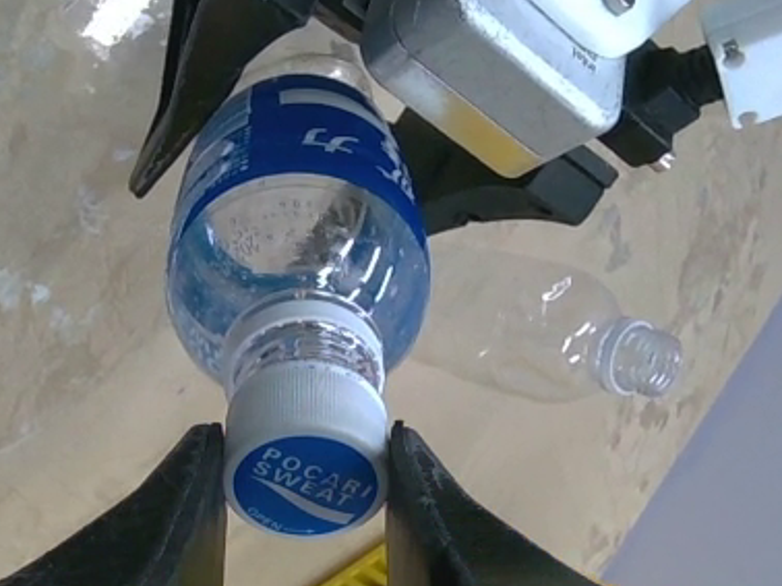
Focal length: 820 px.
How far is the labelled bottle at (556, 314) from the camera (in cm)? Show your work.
Real size ≈ 6.0 cm
Edge pixels: (537, 398), (568, 267)
Size in the image = √((568 − 537)² + (398 − 267)²) = 135 px
Distance from the camera = focal length × real size ÷ size in the image = 820 × 6.0 ÷ 135 = 36.4 cm
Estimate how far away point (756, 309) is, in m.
0.790
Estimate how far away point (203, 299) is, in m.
0.174
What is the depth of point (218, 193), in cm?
17.7
